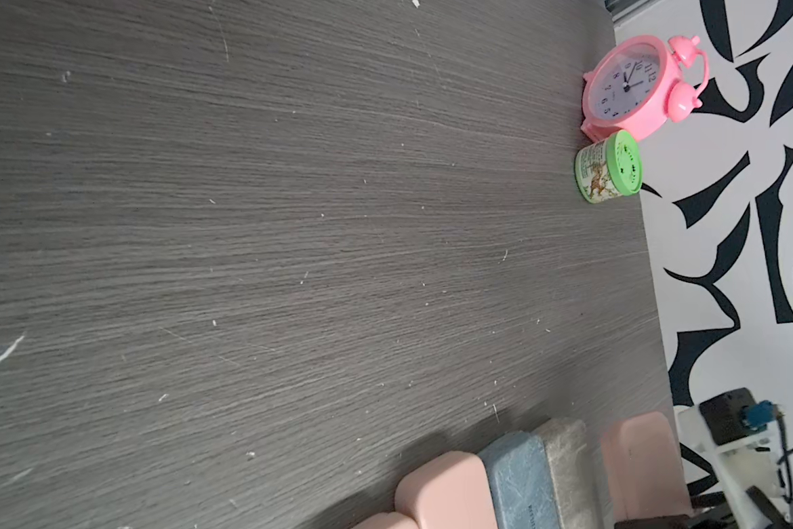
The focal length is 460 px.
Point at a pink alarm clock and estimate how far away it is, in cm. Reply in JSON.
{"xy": [636, 89], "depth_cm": 51.6}
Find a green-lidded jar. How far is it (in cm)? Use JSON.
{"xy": [609, 165], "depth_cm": 50.7}
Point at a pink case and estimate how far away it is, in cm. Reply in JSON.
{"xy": [442, 496], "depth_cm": 30.7}
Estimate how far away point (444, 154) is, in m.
0.385
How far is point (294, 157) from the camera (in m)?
0.289
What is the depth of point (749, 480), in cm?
30.4
